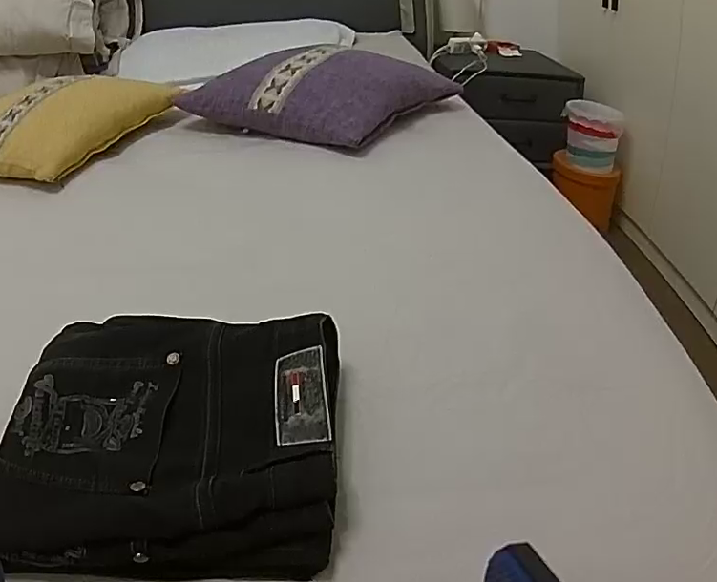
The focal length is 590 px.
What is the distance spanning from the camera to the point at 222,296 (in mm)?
685

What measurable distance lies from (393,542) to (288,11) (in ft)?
7.490

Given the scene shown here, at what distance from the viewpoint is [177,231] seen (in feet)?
2.754

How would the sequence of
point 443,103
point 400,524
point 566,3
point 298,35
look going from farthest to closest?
point 566,3
point 298,35
point 443,103
point 400,524

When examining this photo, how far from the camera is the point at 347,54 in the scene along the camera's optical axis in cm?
132.3

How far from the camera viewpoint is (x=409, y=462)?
470mm

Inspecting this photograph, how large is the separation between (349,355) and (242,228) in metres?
0.336

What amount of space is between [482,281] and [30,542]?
574 millimetres

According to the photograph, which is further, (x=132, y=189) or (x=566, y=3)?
(x=566, y=3)

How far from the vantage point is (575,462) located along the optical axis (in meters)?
0.475

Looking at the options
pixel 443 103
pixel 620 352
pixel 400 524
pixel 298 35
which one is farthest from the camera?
pixel 298 35

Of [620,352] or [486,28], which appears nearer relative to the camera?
[620,352]

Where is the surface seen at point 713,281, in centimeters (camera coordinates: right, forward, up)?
(122.1, 172.2, 7.0)

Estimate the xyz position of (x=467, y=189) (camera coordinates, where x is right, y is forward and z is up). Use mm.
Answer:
(189, 980, 174)

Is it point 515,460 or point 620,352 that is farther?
point 620,352

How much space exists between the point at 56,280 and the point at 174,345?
294mm

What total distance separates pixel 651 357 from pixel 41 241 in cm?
87.7

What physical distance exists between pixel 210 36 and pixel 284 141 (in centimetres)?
112.4

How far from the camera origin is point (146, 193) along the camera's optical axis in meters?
0.978

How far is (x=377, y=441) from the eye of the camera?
49.0cm

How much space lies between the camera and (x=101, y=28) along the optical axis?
1.837m

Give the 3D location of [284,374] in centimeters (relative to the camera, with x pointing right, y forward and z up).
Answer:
(-6.8, 52.8, -7.6)

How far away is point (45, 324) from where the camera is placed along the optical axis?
2.080ft
